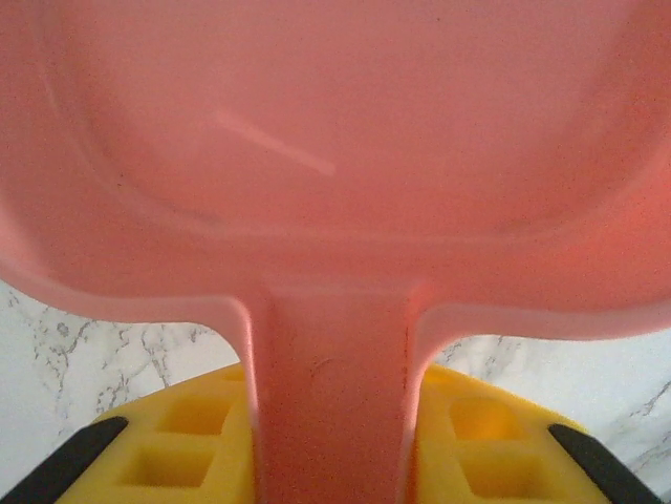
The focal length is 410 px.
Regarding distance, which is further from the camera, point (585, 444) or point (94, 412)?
point (94, 412)

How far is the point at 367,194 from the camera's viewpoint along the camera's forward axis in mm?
99

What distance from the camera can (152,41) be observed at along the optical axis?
0.090 metres

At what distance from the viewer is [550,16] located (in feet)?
0.283

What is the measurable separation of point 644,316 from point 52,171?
0.112 meters

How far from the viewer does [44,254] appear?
7.1cm

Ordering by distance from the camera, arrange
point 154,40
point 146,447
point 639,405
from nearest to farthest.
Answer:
point 146,447, point 154,40, point 639,405

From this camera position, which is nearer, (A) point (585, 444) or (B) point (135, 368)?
(A) point (585, 444)

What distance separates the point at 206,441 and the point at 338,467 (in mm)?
21

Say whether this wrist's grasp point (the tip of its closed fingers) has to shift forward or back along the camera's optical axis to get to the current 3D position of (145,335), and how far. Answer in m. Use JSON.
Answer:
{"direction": "forward", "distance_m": 0.040}

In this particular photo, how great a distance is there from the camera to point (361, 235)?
0.098 m

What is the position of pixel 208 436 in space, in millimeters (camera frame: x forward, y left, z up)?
(71, 22, -32)

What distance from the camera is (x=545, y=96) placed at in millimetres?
92

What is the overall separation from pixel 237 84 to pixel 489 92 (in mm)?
57

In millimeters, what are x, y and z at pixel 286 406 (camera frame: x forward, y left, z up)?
(65, 7, -25)

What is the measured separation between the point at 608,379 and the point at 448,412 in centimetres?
9.8

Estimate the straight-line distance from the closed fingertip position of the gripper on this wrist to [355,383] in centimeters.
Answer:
3.2

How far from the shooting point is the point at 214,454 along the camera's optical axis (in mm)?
62

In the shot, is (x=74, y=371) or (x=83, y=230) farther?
(x=74, y=371)

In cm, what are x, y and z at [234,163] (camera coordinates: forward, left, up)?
(9.8, 2.4, 2.1)

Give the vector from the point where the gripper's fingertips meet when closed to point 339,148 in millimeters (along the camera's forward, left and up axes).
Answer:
(1, 0, 54)

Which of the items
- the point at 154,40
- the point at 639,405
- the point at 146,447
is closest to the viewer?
the point at 146,447

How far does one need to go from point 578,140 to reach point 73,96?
11.6 cm

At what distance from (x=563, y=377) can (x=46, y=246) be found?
0.491ft

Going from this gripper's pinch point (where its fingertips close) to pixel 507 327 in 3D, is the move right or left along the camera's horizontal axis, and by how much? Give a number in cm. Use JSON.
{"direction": "right", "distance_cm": 2.6}

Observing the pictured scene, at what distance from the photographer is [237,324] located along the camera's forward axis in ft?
0.206

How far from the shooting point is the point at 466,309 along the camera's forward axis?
0.063m
